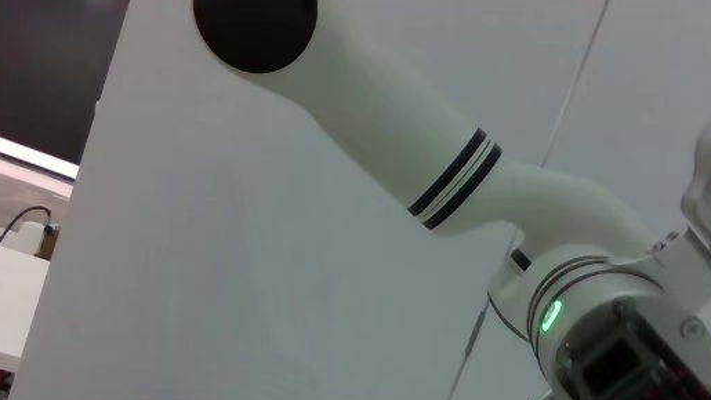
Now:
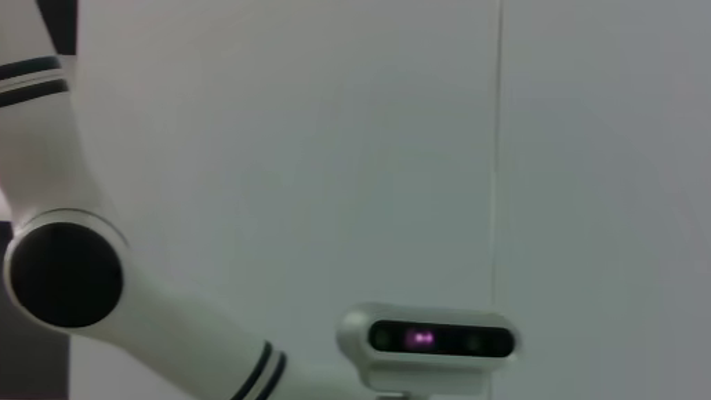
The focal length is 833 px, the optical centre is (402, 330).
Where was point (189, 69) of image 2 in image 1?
out of view
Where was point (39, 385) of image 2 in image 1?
[33, 132]
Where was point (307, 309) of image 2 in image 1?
[344, 153]
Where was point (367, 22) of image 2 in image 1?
out of view
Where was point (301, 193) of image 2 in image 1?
[376, 32]
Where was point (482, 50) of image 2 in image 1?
out of view
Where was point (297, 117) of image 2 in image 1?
out of view
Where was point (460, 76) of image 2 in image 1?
out of view
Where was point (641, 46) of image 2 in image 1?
out of view
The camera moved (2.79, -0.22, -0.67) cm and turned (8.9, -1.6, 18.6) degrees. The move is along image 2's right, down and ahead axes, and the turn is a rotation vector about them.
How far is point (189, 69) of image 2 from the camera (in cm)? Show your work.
Match in image 1: out of view, so can't triangulate
Depth ≈ 75.1 cm
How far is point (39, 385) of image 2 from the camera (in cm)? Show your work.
Match in image 1: (33, 132)
Lens distortion: small
With the camera's turn undone = (33, 132) rotated by (-8.9, 1.6, -18.6) degrees = (43, 384)
Disparity in x = 43 - 39 = 4 px, too small to triangulate
Depth ≈ 393.9 cm
